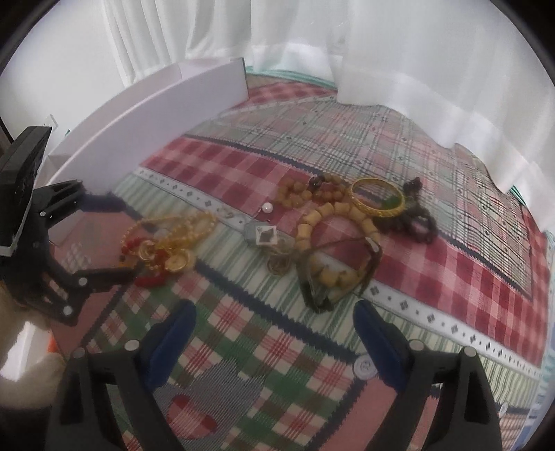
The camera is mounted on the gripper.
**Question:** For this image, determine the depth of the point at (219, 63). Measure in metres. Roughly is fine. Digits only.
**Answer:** 0.31

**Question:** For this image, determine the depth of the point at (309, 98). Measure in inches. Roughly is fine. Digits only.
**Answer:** 14

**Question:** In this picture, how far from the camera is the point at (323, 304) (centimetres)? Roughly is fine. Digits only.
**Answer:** 16

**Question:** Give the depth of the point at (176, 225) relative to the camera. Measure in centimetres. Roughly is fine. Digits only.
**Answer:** 22

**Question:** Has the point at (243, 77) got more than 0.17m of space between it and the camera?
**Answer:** yes

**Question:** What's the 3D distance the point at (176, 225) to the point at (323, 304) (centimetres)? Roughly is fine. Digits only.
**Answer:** 18

